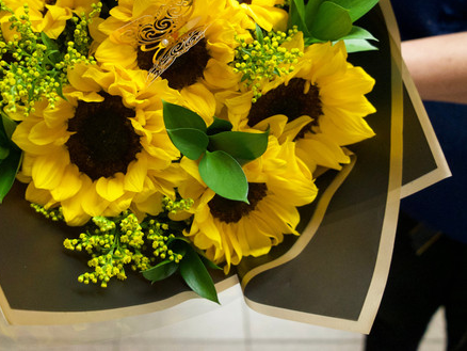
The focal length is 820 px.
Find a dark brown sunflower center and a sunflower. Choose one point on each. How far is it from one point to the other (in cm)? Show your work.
Dark brown sunflower center: pixel (102, 138), depth ≈ 65.0 cm
Sunflower: pixel (99, 146), depth ≈ 65.2 cm
Offset in the image plane ≈ 0.7 cm
Depth offset = 65.2 - 65.0 = 0.2 cm
Total distance = sqrt(offset in the image plane^2 + depth offset^2) = sqrt(0.7^2 + 0.2^2) = 0.7 cm
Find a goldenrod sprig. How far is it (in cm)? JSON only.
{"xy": [31, 61], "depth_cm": 62.1}
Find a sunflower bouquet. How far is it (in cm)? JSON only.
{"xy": [167, 92], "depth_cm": 62.8}
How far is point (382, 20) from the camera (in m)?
0.686
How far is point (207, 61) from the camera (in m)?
0.651
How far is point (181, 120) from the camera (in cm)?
61.6
